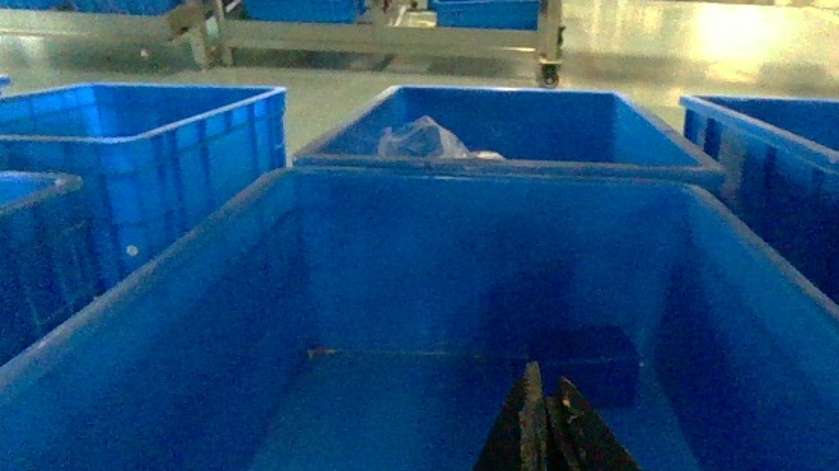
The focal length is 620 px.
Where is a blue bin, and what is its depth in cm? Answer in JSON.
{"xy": [642, 144], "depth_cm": 70.7}
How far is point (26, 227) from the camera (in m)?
0.391
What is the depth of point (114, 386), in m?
0.247
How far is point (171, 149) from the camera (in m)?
0.615
